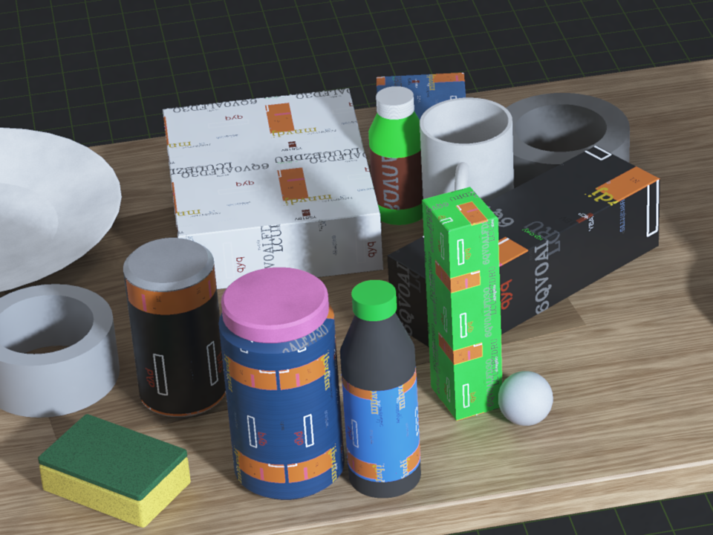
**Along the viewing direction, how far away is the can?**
Approximately 1.79 metres.

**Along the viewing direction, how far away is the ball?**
Approximately 1.79 metres.

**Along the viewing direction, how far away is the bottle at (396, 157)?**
Approximately 2.00 metres.

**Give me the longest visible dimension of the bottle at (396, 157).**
Roughly 0.12 metres.

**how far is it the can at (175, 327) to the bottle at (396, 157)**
~0.30 metres

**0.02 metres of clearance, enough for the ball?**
no

